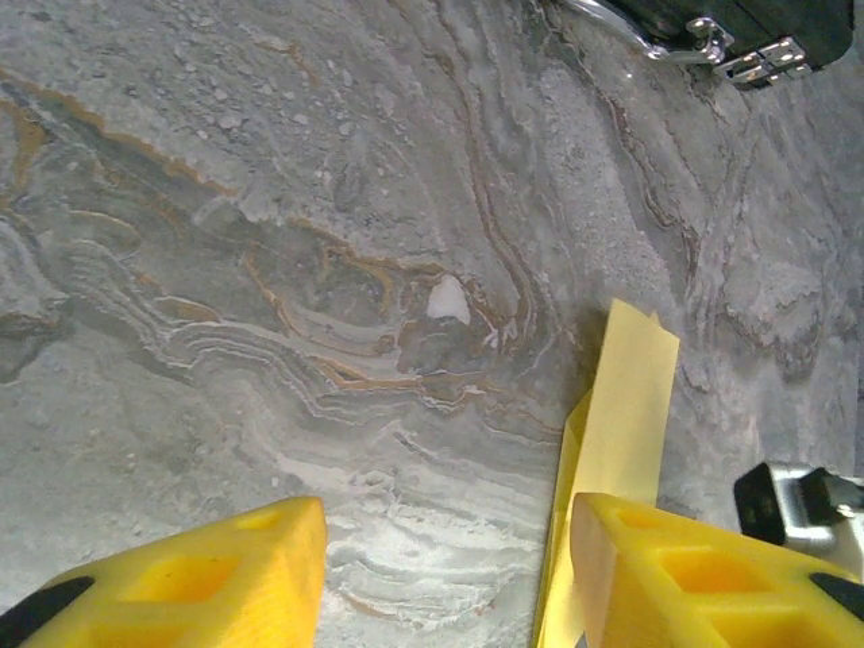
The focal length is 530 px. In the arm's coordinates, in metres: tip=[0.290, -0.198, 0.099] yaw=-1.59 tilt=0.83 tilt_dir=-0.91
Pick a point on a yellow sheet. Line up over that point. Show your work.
Yellow sheet: pixel (616, 428)
Going straight down, the gripper lands at: (261, 449)
Error right in the picture ≈ 0.176 m
Error up in the picture ≈ -0.011 m, ignoring height (the point only appears above the landing spot because of the viewpoint)
Picture right, in the arm's axes = (cos(yaw), sin(yaw)) = (cos(-1.59), sin(-1.59)) = (-0.019, -1.000)
Picture up, in the arm's axes = (-sin(yaw), cos(yaw)) = (1.000, -0.019)
Move = error right × picture right + error up × picture up = 0.176 × (-0.019, -1.000) + (-0.011) × (1.000, -0.019) = (-0.014, -0.176) m
Goal = tip + move = (0.290, -0.198) + (-0.014, -0.176) = (0.276, -0.374) m
Distance to move = √((-0.014)² + (-0.176)²) = 0.177 m
Lined up before the move (within 0.02 m)? 0.177 ≥ 0.02, so no
